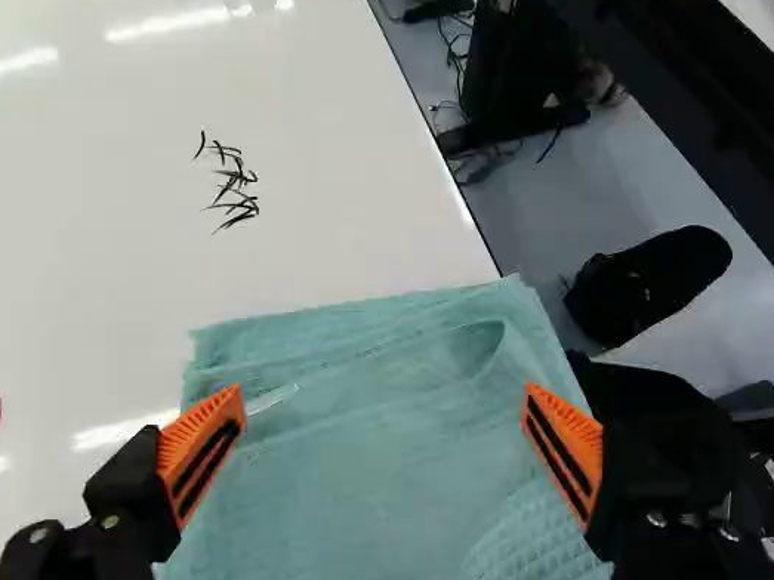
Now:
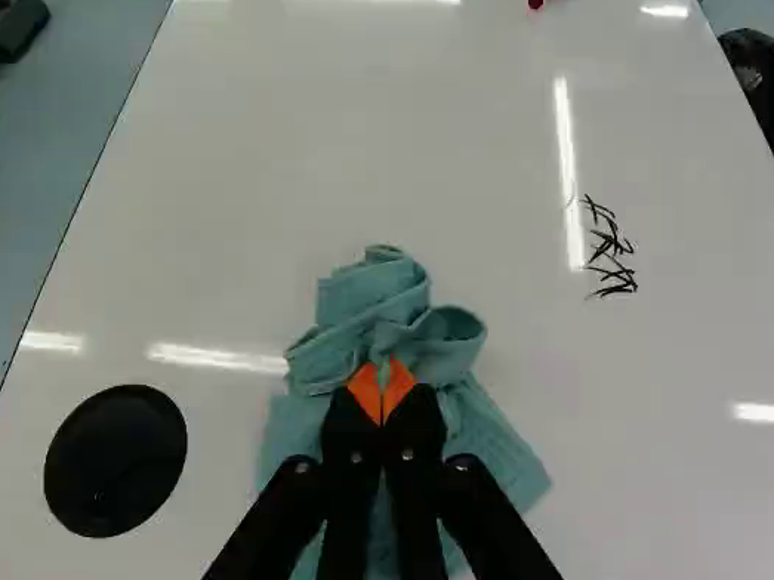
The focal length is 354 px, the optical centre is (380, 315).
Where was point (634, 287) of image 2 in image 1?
[256, 211]
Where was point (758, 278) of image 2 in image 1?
[375, 169]
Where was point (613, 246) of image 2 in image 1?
[238, 180]
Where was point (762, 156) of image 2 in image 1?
[385, 60]
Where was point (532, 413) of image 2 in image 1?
[153, 356]
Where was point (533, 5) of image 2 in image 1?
out of view
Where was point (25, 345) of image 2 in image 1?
out of view
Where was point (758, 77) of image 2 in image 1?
[515, 0]
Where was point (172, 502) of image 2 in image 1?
out of view
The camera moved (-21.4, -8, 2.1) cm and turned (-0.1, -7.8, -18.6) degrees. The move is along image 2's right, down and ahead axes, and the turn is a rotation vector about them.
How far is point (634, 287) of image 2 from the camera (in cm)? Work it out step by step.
In image 1: (256, 211)
Lens distortion: small
Corrected for the turn = (256, 211) rotated by (0.1, 7.8, 18.6) degrees = (345, 188)
Parallax in x = 345 - 634 = -289 px
Pixels from centre = 345 - 380 = -35 px
Depth = (focal length · move right - pixels from centre · move ahead) / parallax = (354 · (-21.4) - (-35) · 2.1) / (-289) = (-7575.6 - (-73.5)) / (-289) = -7502.1 / (-289) = 26.0 cm
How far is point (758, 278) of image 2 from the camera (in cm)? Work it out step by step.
In image 1: (375, 169)
Lens distortion: too large to triangulate
Depth ≈ 26.1 cm
